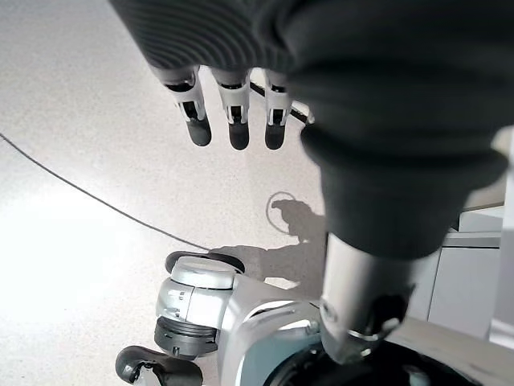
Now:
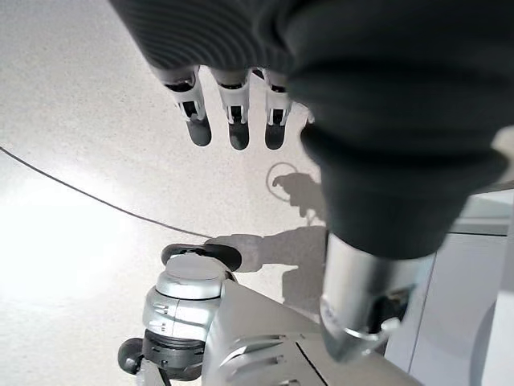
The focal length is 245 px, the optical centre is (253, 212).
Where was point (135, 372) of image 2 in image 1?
[133, 381]
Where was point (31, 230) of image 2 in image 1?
[41, 231]
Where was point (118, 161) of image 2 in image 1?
[130, 169]
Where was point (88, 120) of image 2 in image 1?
[105, 130]
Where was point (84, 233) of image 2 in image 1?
[92, 237]
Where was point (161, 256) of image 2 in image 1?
[166, 263]
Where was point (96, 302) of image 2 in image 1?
[98, 307]
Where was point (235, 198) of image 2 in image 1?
[240, 209]
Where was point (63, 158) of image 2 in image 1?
[79, 164]
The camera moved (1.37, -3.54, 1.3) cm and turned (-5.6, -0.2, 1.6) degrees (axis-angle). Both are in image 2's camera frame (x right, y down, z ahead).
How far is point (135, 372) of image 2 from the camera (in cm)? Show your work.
Same point in image 1: (133, 381)
Lens distortion: small
With the camera's turn undone = (133, 381) rotated by (5.6, 0.2, -1.6) degrees = (145, 351)
Shift in y = 351 - 372 = -21 px
Pixels from centre = 351 - 212 = 139 px
Depth = (focal length × move down - pixels from centre × move ahead) / shift = (245 × (-3.54) - 139 × 1.3) / (-21) = (-867.3 - 180.7) / (-21) = -1048 / (-21) = 49.9 cm
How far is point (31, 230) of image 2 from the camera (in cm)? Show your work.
Same point in image 1: (41, 231)
Lens distortion: small
With the camera's turn undone = (41, 231) rotated by (5.6, 0.2, -1.6) degrees = (44, 213)
Shift in y = 213 - 230 = -17 px
Pixels from centre = 213 - 212 = 1 px
Depth = (focal length × move down - pixels from centre × move ahead) / shift = (245 × (-3.54) - 1 × 1.3) / (-17) = (-867.3 - 1.3) / (-17) = -868.6 / (-17) = 51.1 cm
